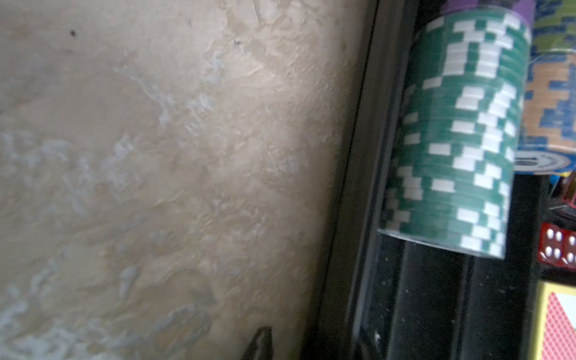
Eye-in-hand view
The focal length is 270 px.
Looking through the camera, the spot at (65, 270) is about 0.082 m away.
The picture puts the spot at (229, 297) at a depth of 0.093 m.
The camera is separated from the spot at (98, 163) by 0.086 m.
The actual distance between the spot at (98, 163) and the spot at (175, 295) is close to 0.045 m.
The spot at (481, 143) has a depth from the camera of 0.073 m.
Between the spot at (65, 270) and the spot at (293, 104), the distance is 0.086 m.
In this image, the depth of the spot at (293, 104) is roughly 0.104 m.
